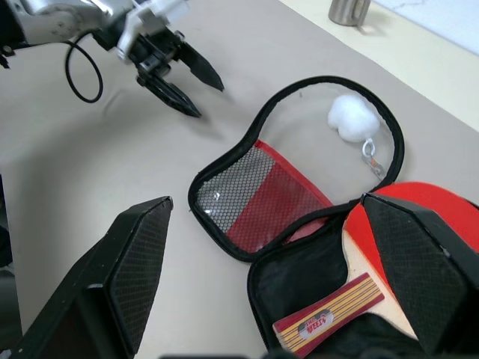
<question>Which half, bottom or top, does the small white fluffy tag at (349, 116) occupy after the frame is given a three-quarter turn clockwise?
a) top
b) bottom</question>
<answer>a</answer>
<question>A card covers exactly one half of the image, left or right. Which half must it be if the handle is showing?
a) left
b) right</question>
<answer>a</answer>
